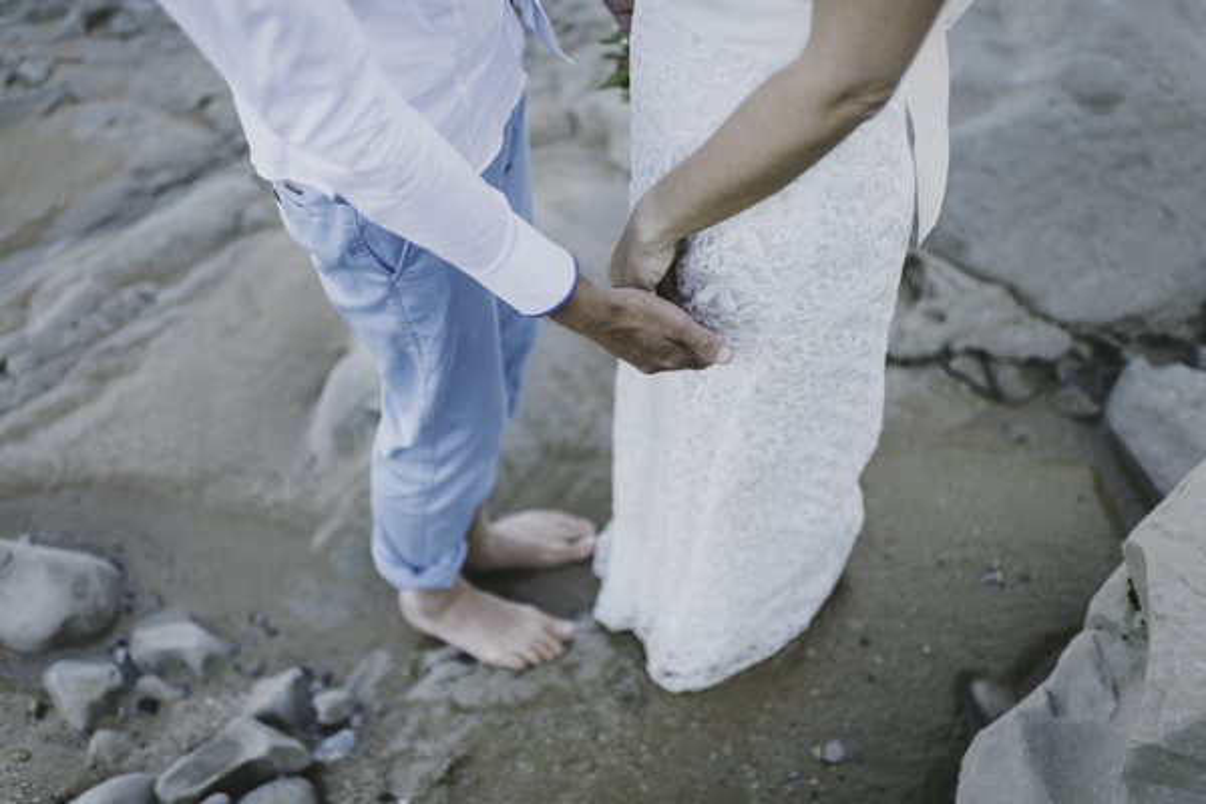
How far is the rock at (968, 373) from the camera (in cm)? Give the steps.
Edge pixels: (948, 361), (993, 390)
Actual span ≈ 14.1 cm
Span in pixels = √((993 - 948)² + (390 - 361)²) = 54 px
Focal length ≈ 1000 px
Depth = focal length · actual span / span in pixels = 1000 · 14.1 / 54 = 261.1 cm
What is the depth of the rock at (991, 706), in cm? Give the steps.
Edge pixels: (982, 677), (982, 728)
Actual span ≈ 10.2 cm
Span in pixels = 728 - 677 = 51 px
Depth = focal length · actual span / span in pixels = 1000 · 10.2 / 51 = 200.0 cm
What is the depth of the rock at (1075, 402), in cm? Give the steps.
Edge pixels: (1059, 386), (1092, 420)
Actual span ≈ 12.0 cm
Span in pixels = √((1092 - 1059)² + (420 - 386)²) = 47 px
Depth = focal length · actual span / span in pixels = 1000 · 12.0 / 47 = 255.3 cm
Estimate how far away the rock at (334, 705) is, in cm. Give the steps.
Edge pixels: (312, 703), (356, 703)
Actual span ≈ 9.0 cm
Span in pixels = 356 - 312 = 44 px
Depth = focal length · actual span / span in pixels = 1000 · 9.0 / 44 = 204.5 cm
